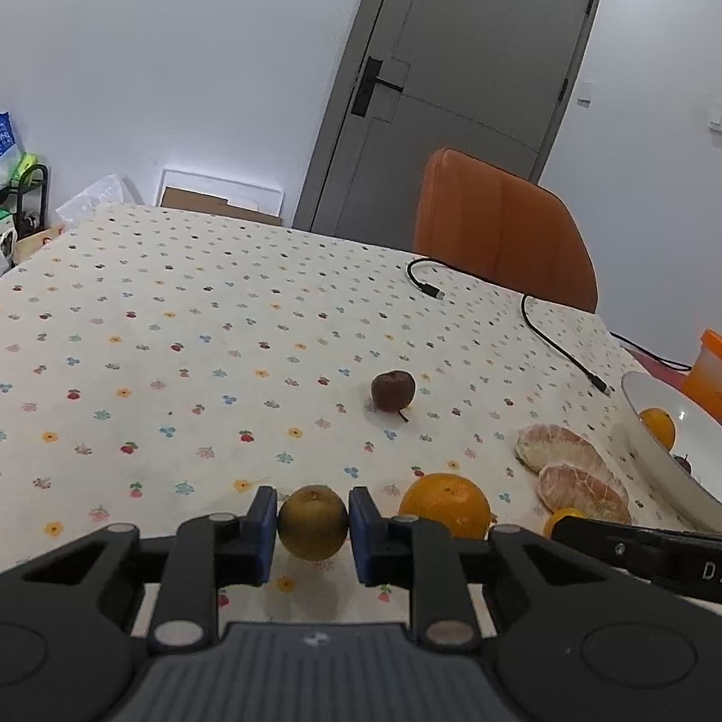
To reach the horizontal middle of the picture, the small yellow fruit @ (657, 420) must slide left.
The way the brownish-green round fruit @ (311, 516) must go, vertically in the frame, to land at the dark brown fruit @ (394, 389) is up.
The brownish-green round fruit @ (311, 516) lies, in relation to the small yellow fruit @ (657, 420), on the left side of it in the image.
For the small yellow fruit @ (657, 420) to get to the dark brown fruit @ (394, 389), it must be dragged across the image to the left.
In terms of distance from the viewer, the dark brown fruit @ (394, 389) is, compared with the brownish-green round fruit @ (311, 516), farther.
